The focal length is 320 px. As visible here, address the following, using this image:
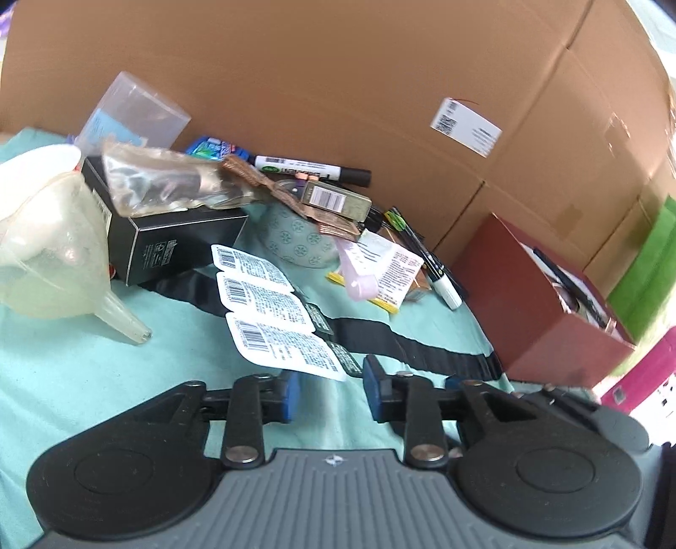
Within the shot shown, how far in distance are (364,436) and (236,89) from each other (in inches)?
12.15

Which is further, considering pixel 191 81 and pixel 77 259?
pixel 191 81

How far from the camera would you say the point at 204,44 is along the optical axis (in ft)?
0.688

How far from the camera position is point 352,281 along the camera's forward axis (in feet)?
0.755

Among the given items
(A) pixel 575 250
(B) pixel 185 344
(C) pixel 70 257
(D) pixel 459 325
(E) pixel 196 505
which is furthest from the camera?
(A) pixel 575 250

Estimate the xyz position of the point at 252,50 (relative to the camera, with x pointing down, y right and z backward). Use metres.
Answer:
(-0.217, -0.074, -0.221)

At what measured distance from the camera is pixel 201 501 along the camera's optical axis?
42 mm

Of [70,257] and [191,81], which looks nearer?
[70,257]

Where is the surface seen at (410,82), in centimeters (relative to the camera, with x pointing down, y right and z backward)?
(-19.8, 7.5, -25.1)

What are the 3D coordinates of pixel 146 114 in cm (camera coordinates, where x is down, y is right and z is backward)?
(-13.7, -14.8, -18.9)

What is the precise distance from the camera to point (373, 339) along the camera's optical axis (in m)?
0.237

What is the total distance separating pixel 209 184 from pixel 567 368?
41.6 cm

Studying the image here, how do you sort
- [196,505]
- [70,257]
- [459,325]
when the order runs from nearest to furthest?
1. [196,505]
2. [70,257]
3. [459,325]

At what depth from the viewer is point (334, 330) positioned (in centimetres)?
23.3

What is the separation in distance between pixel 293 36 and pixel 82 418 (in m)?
0.324

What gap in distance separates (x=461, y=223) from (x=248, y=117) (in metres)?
0.280

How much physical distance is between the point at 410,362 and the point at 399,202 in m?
0.188

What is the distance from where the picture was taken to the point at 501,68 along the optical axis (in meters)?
0.230

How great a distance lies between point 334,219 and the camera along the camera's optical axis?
0.855 feet

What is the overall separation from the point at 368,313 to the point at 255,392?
178 millimetres

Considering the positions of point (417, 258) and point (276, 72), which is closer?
point (276, 72)

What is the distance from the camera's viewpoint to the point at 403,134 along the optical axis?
28.9cm

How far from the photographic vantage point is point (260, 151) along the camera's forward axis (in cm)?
29.3
